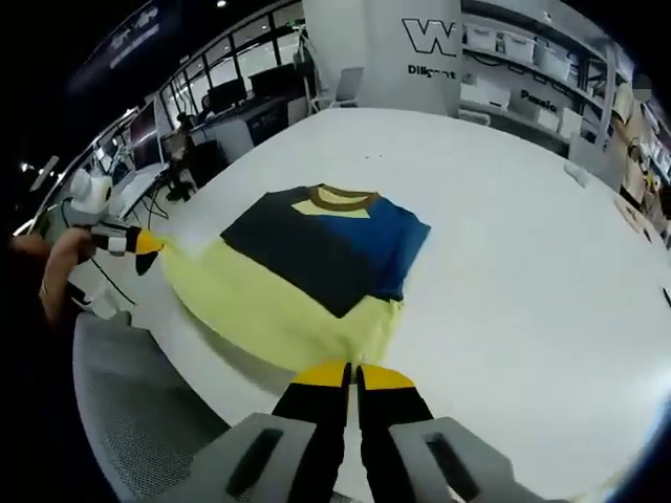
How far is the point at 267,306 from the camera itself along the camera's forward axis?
255mm

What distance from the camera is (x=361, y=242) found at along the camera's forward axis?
12.78 inches

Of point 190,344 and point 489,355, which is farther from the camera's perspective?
point 190,344

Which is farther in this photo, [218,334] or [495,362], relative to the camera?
[218,334]

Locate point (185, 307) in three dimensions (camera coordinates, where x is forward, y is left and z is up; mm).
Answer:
(292, 271, -75)

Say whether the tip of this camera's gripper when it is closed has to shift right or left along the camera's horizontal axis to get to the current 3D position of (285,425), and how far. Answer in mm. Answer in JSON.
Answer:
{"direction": "left", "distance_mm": 31}

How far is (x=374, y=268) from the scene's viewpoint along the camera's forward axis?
0.293 metres

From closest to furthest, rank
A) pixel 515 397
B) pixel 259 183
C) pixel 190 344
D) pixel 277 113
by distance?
1. pixel 515 397
2. pixel 190 344
3. pixel 259 183
4. pixel 277 113

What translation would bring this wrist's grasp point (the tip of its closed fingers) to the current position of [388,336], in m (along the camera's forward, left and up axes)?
(0.109, -0.035, -0.028)

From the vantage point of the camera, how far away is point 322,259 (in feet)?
1.026

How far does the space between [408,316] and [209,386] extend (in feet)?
0.889

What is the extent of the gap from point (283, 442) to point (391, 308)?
0.722 ft

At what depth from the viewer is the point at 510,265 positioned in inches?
10.67

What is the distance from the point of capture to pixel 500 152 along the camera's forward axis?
518 millimetres

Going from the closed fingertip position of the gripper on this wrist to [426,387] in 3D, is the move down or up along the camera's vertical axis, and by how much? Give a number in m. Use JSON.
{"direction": "down", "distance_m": 0.075}

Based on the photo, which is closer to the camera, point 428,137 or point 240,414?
point 240,414

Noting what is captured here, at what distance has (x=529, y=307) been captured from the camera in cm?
22.5

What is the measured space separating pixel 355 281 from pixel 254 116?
219.8cm

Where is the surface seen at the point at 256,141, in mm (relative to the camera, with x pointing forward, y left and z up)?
(1832, 905, 1205)

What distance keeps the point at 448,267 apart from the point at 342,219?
0.184 meters

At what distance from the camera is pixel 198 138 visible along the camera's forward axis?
6.140ft

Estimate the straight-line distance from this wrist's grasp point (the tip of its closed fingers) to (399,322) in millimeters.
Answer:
129

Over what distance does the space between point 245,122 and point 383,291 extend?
7.146ft

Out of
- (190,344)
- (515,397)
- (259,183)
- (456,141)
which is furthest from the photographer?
(456,141)

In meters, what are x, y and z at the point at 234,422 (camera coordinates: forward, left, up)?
(0.183, 0.132, -0.187)

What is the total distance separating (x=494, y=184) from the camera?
402 mm

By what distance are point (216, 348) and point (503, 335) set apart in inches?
14.63
